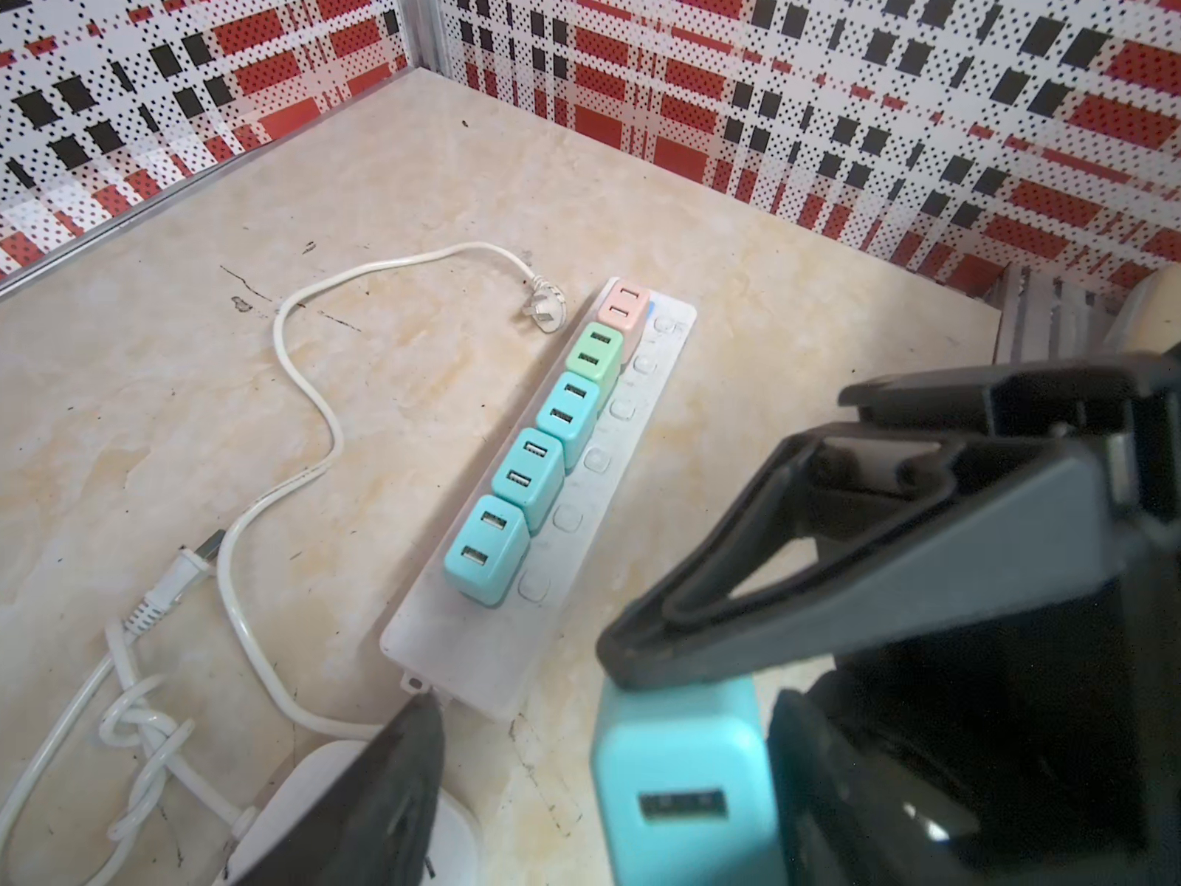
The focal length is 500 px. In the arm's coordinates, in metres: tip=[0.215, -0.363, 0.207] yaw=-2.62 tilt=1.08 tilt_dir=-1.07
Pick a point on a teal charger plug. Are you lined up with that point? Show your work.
Teal charger plug: pixel (680, 764)
Going straight down, the gripper lands at: (601, 726)
Gap right in the image ≈ 0.009 m
Gap up in the image ≈ -0.008 m
Image right, in the arm's axes = (cos(yaw), sin(yaw)) = (cos(-2.62), sin(-2.62)) = (-0.867, -0.498)
Image up, in the arm's axes = (-sin(yaw), cos(yaw)) = (0.498, -0.867)
Move = gap right · image right + gap up · image up = 0.009 · (-0.867, -0.498) + (-0.008) · (0.498, -0.867) = (-0.012, 0.002) m
New position = tip + move = (0.215, -0.363) + (-0.012, 0.002) = (0.203, -0.361) m
Length of the move = √((-0.012)² + 0.002²) = 0.012 m
Lined up (within 0.02 m)? 0.012 < 0.02, so yes
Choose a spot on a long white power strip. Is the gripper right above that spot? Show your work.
Long white power strip: pixel (469, 650)
Going straight down, the gripper lands at: (601, 726)
Gap right in the image ≈ -0.061 m
Gap up in the image ≈ 0.052 m
Image right, in the arm's axes = (cos(yaw), sin(yaw)) = (cos(-2.62), sin(-2.62)) = (-0.867, -0.498)
Image up, in the arm's axes = (-sin(yaw), cos(yaw)) = (0.498, -0.867)
Move = gap right · image right + gap up · image up = -0.061 · (-0.867, -0.498) + 0.052 · (0.498, -0.867) = (0.079, -0.015) m
New position = tip + move = (0.215, -0.363) + (0.079, -0.015) = (0.294, -0.378) m
Length of the move = √(0.079² + (-0.015)²) = 0.080 m
Lined up (within 0.02 m)? 0.080 ≥ 0.02, so no
